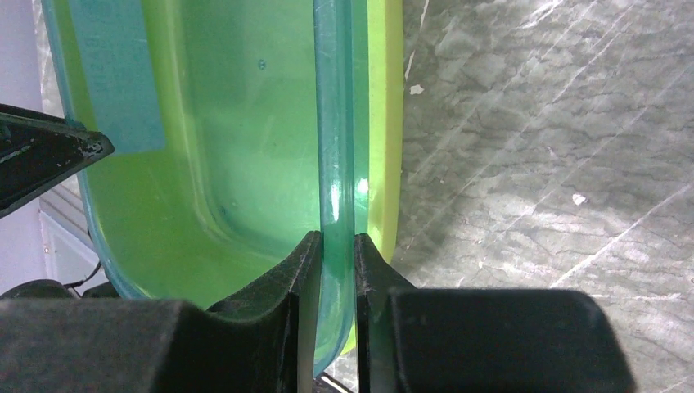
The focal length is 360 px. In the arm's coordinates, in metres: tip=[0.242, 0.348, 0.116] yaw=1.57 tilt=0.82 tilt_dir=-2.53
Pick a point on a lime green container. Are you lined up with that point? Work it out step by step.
Lime green container: at (239, 93)
Where the gripper would land if it went straight down: (339, 239)
Offset right in the picture ~ -0.159 m
Offset up in the picture ~ 0.067 m
Picture right, in the arm's axes = (cos(yaw), sin(yaw)) = (cos(1.57), sin(1.57)) = (0.001, 1.000)
Picture up, in the arm's axes = (-sin(yaw), cos(yaw)) = (-1.000, 0.001)
Move = offset right * picture right + offset up * picture up = -0.159 * (0.001, 1.000) + 0.067 * (-1.000, 0.001) = (-0.067, -0.159) m
Goal = tip + move = (0.242, 0.348) + (-0.067, -0.159) = (0.175, 0.189) m
Distance to move = sqrt((-0.067)**2 + (-0.159)**2) = 0.173 m
Lined up (within 0.02 m)? 0.173 >= 0.02, so no
